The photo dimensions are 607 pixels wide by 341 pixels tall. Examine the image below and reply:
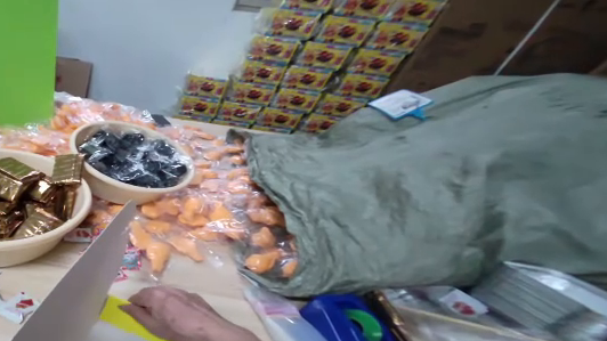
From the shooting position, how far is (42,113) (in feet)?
2.368

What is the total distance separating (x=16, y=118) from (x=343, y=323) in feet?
2.681

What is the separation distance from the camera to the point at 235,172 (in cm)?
92.2

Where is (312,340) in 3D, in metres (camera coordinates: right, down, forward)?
(0.018, 0.286, 0.498)

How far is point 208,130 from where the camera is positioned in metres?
1.180

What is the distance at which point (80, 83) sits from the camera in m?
1.786

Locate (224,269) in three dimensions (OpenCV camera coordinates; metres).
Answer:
(-0.105, 0.206, 0.578)

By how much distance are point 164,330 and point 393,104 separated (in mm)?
918

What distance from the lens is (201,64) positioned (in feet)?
6.585

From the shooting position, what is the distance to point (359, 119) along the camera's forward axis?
43.23 inches

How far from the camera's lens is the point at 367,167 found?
34.61 inches

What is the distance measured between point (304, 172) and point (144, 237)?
475mm

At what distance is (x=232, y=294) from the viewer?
21.15 inches

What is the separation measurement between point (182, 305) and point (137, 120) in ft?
2.291

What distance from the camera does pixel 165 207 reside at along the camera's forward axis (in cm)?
60.9

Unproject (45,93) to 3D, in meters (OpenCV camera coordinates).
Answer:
(-0.549, -0.262, 0.715)
